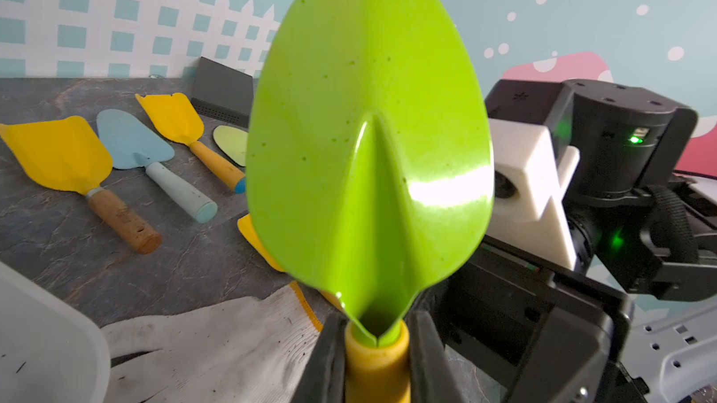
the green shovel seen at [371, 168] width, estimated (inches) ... 2.7
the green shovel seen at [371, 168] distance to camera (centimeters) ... 6.8
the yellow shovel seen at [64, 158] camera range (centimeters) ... 31.0
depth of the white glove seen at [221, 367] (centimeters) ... 25.4
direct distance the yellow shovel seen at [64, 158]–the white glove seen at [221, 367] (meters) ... 0.262
